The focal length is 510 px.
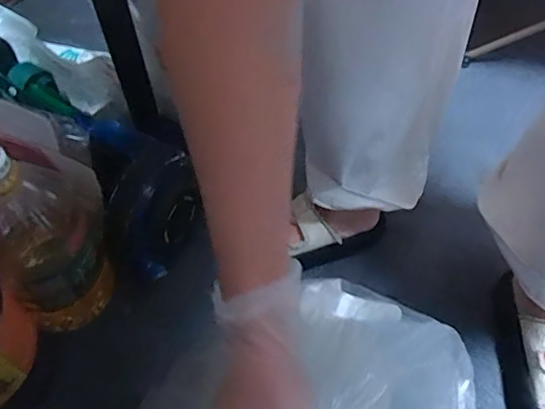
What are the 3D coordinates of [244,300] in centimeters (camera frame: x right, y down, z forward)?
(-1.6, 5.3, 28.1)

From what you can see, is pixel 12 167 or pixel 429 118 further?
pixel 429 118

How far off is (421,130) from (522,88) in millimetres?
463

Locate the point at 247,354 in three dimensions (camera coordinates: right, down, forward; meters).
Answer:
(-0.015, 0.086, 0.291)

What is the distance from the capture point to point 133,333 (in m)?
0.860

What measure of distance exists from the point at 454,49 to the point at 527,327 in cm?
37.8

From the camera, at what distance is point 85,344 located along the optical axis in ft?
2.641

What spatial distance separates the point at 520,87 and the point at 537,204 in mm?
483

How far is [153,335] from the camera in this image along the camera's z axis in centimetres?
87.8

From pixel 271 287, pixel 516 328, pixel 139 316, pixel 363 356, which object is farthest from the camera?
pixel 139 316

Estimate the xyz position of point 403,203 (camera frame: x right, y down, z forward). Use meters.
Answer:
(0.195, -0.001, 0.773)

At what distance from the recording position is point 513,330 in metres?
0.740

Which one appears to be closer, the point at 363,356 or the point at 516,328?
the point at 363,356

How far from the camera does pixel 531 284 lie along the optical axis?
2.164 feet

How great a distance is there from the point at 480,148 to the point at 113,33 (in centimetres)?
74.2

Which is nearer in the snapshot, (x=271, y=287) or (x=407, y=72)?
(x=271, y=287)

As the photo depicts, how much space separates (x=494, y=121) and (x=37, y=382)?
0.955 metres

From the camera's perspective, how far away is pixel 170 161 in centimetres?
70.8

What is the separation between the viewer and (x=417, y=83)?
60.2cm

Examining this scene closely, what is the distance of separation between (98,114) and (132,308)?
13.09 inches

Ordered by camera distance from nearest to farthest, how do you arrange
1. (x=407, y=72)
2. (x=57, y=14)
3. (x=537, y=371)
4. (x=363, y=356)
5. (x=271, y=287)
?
1. (x=271, y=287)
2. (x=363, y=356)
3. (x=407, y=72)
4. (x=537, y=371)
5. (x=57, y=14)

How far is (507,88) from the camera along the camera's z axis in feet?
3.430

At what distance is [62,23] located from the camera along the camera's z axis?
139.9 centimetres
